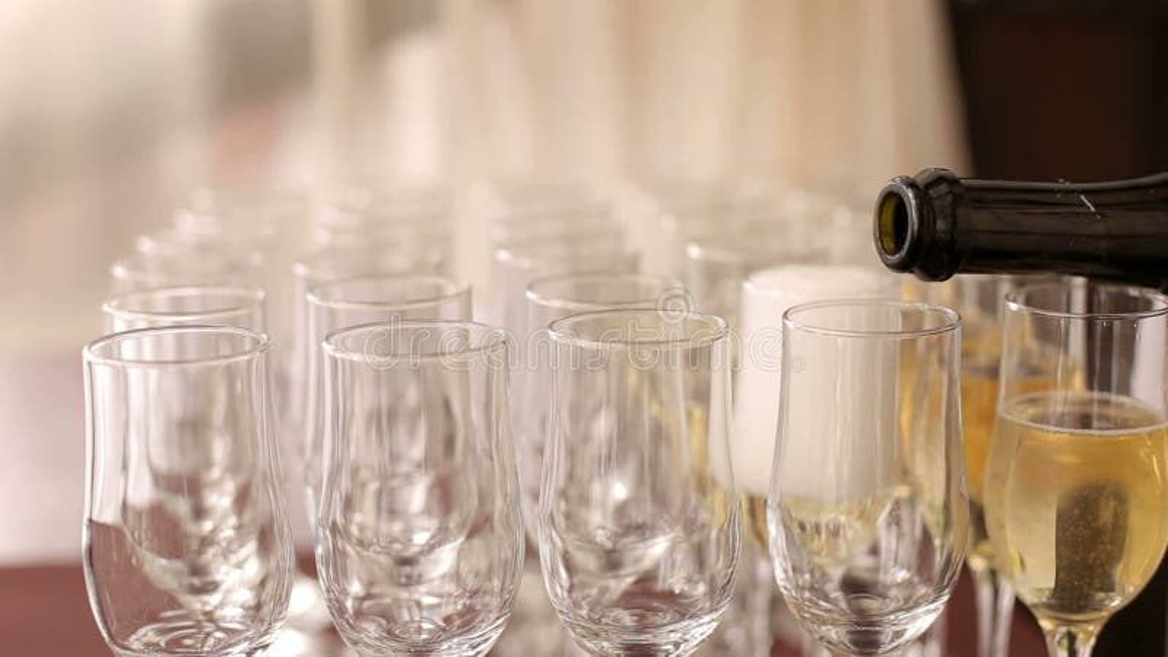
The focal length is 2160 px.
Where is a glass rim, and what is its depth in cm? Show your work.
Position in the image: (165, 330)
Edges: (82, 351), (270, 342)
Size in the image = √((270 - 82)² + (351 - 342)²) = 188 px
True size ≈ 5.4 cm
Distance from the camera = focal length · true size / size in the image = 2160 · 5.4 / 188 = 62.0 cm
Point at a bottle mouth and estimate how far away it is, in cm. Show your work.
Position in the image: (895, 224)
Edges: (894, 270), (898, 177)
Size in the image = √((898 - 894)² + (270 - 177)²) = 93 px
True size ≈ 2.7 cm
Distance from the camera = focal length · true size / size in the image = 2160 · 2.7 / 93 = 62.7 cm
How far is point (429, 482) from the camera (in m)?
0.63
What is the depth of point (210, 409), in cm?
62.4
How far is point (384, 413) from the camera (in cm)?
60.8
